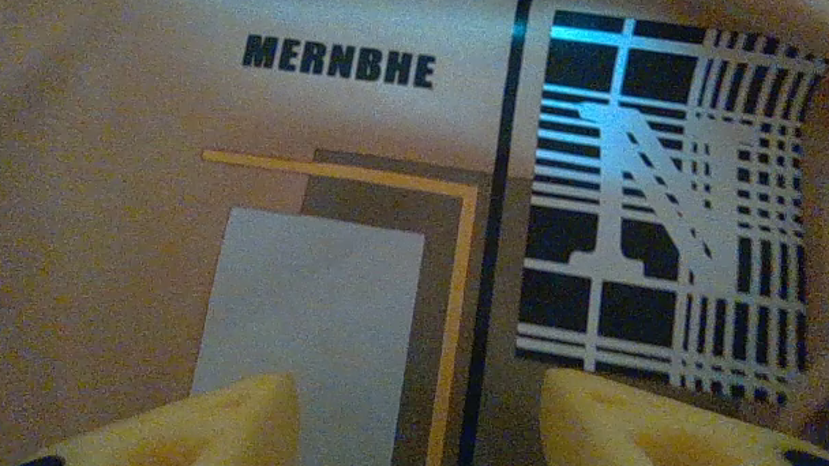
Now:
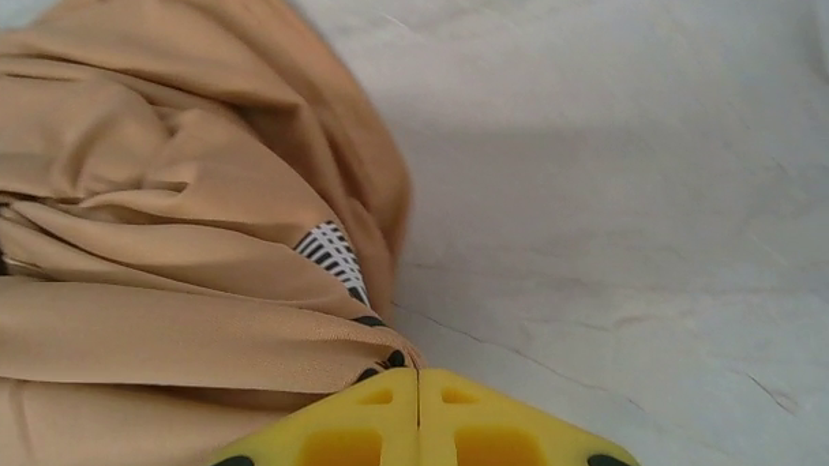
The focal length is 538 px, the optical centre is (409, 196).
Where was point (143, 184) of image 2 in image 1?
out of view
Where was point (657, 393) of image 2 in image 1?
out of view
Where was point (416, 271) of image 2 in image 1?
out of view
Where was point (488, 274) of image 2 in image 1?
out of view
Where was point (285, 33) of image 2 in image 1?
out of view
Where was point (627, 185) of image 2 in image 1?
out of view
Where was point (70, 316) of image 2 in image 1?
out of view
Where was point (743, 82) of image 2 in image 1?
out of view
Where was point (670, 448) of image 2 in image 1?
out of view
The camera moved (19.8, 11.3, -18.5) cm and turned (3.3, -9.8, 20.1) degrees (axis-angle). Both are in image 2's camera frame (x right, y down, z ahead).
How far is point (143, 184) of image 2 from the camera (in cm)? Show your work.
In image 1: out of view, so can't triangulate
Estimated depth ≈ 19.4 cm
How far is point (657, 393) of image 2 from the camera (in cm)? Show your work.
In image 1: out of view, so can't triangulate
Estimated depth ≈ 18.1 cm
